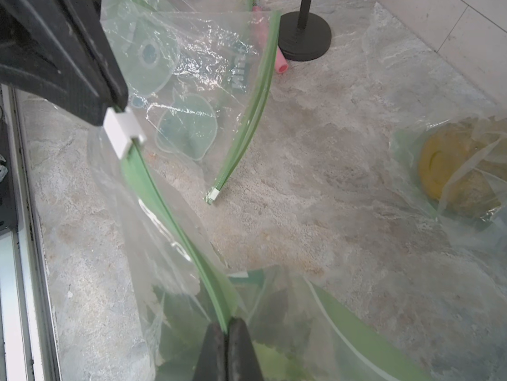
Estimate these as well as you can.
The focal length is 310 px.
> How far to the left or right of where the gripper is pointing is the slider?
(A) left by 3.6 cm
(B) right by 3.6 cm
A
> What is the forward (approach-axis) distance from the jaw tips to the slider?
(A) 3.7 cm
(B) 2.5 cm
A
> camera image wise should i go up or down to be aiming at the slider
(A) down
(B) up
B
